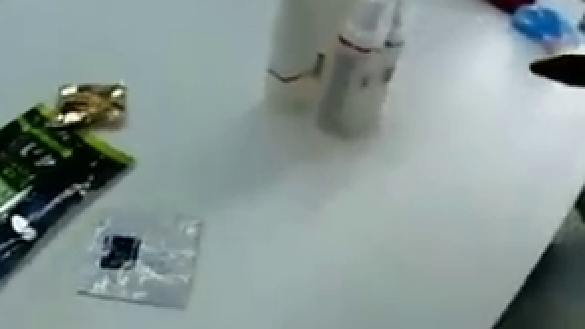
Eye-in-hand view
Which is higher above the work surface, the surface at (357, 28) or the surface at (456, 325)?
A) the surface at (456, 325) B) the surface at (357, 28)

B

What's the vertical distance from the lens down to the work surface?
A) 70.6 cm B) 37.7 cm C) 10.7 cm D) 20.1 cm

D

